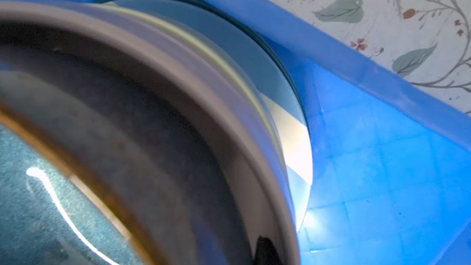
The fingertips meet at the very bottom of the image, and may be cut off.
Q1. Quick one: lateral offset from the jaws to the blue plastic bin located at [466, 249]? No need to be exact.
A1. I'd say 17 cm right.

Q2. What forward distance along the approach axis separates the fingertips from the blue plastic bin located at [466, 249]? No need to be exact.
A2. 8 cm in the pointing direction.

